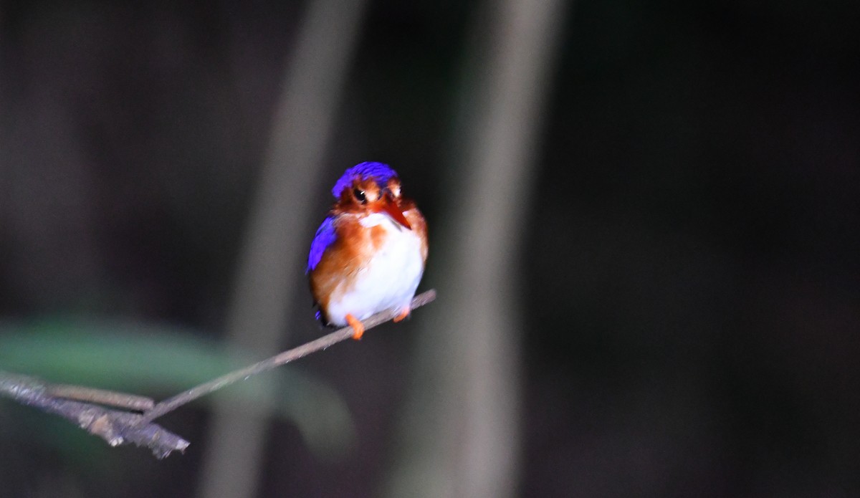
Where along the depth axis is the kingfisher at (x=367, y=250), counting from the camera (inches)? Maybe 23.8 inches.
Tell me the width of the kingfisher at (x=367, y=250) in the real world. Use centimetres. 6.0 centimetres
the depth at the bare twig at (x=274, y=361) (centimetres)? Somewhere near 47.5 centimetres.
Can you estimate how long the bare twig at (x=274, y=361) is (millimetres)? Best guess, 131 millimetres.
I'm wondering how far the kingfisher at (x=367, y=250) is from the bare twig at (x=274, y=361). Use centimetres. I get 14.1 centimetres.
